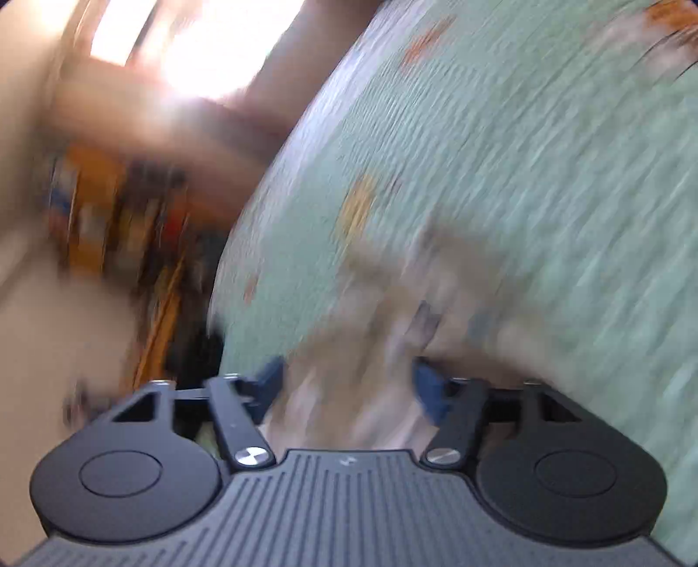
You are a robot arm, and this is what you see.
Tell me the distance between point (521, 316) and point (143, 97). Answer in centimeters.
approx. 246.8 centimeters
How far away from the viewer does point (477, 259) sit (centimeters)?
approx. 17.3 centimeters
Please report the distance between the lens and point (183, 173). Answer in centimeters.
approx. 195.8 centimeters
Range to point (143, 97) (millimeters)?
approx. 1625 millimeters
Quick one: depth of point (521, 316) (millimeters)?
approx. 134 millimeters
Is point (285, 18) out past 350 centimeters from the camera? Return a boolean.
false
